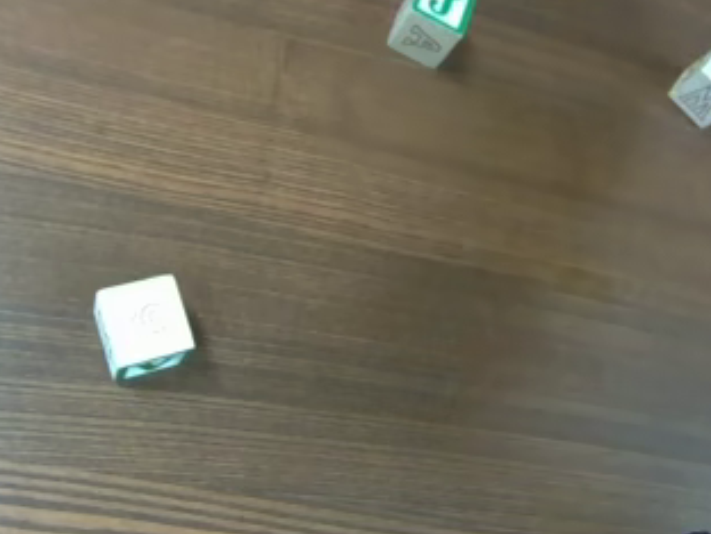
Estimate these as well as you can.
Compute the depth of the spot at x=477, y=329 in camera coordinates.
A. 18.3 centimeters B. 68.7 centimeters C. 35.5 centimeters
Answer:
C
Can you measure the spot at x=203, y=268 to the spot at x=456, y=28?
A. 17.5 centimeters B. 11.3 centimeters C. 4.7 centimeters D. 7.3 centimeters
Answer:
A
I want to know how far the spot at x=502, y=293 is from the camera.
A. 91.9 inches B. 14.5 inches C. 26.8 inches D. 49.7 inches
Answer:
B
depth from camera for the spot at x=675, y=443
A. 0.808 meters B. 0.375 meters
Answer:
B
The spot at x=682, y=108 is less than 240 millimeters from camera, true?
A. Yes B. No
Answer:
B
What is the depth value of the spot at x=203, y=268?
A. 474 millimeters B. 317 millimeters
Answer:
B
